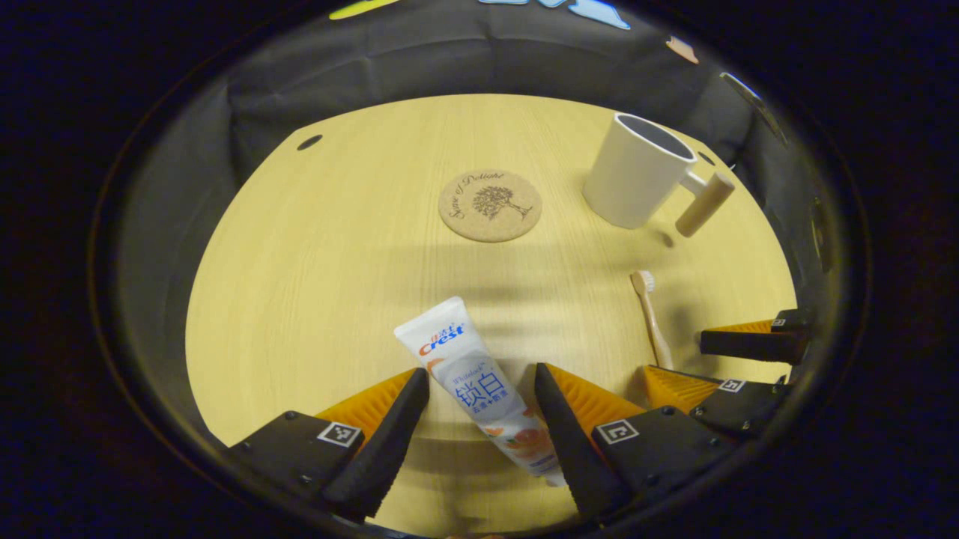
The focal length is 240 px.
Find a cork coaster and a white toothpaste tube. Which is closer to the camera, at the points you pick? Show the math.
Cork coaster: pixel (491, 203), depth ~ 20.2 cm
White toothpaste tube: pixel (440, 345), depth ~ 13.9 cm
Depths: 13.9 < 20.2
Answer: white toothpaste tube
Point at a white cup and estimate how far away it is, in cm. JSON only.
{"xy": [644, 163], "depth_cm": 12.2}
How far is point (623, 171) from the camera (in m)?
0.143
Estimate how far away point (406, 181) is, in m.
0.224
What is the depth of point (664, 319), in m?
0.155
